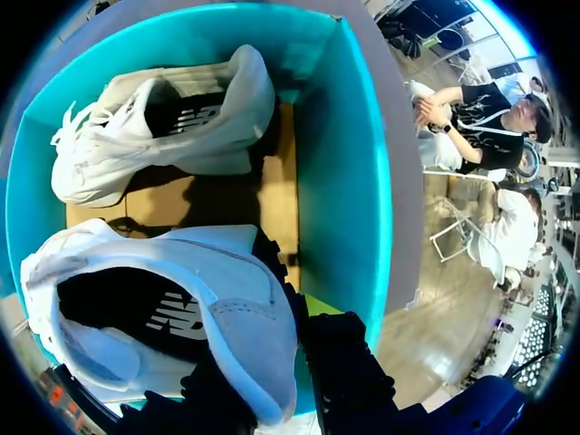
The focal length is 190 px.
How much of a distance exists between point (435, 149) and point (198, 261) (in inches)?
32.80

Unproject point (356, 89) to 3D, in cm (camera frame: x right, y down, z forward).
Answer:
(4.0, -7.8, 8.8)

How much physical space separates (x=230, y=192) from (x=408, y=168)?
0.898ft

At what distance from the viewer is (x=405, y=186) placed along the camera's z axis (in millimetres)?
263

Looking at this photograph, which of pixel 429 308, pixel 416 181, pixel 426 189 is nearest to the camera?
pixel 416 181

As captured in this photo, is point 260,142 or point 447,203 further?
point 447,203

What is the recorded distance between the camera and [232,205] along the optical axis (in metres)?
0.199

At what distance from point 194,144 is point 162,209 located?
111mm

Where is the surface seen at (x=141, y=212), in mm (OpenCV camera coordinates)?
(-169, -11, 173)

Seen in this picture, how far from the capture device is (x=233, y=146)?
0.470ft

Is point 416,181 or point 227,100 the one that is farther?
point 416,181

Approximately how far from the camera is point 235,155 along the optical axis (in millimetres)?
161

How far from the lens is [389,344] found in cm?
133.5

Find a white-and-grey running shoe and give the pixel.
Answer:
[182, 309]

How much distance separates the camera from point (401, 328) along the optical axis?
4.431ft

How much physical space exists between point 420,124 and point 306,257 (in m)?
0.808

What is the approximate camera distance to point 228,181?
0.197 metres

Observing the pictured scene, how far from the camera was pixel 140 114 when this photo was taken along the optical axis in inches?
3.08
